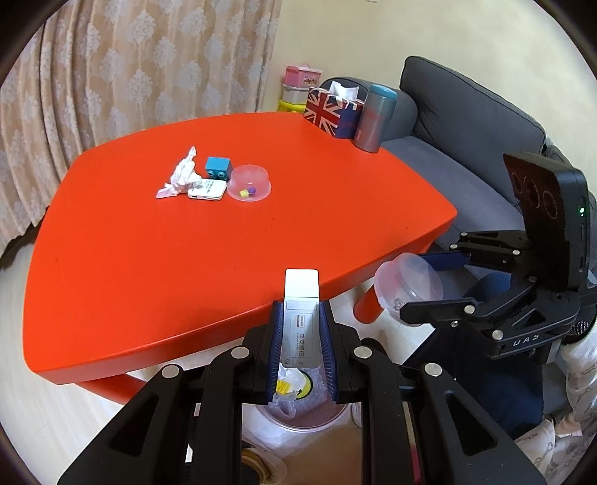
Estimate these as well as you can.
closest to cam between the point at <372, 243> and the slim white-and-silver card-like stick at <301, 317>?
the slim white-and-silver card-like stick at <301, 317>

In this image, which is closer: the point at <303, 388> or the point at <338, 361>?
the point at <338, 361>

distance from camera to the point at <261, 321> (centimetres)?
20.1 centimeters

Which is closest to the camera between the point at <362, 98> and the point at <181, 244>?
the point at <181, 244>

